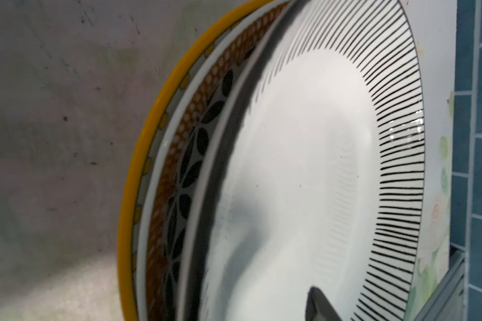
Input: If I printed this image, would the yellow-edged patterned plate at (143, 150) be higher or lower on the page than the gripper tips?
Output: higher
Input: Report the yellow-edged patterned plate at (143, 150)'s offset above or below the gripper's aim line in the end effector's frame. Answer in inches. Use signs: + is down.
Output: -1.9
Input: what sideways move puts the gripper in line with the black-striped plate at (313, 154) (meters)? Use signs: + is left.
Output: -0.033
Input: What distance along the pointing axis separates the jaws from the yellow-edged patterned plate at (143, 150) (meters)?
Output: 0.010
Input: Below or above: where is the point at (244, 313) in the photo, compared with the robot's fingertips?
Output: below
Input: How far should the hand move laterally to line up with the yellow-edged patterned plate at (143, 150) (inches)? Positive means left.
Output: 1.3
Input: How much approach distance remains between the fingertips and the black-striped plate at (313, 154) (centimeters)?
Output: 6.4
